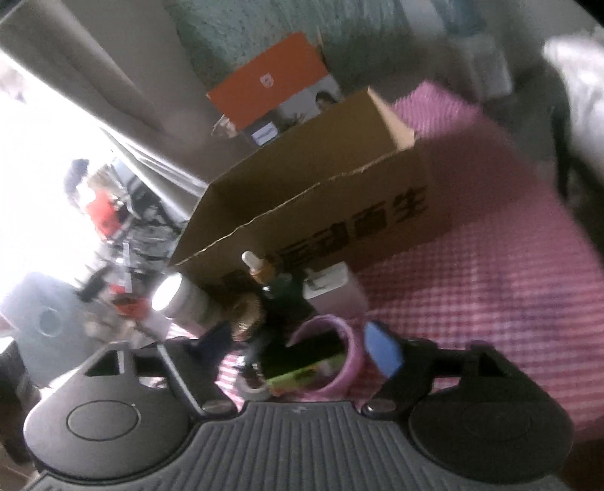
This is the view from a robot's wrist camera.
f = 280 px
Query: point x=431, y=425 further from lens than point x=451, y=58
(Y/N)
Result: N
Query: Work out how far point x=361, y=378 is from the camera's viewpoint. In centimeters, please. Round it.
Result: 21 cm
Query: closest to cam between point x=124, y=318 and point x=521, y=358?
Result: point x=521, y=358
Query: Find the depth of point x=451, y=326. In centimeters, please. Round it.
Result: 19 cm
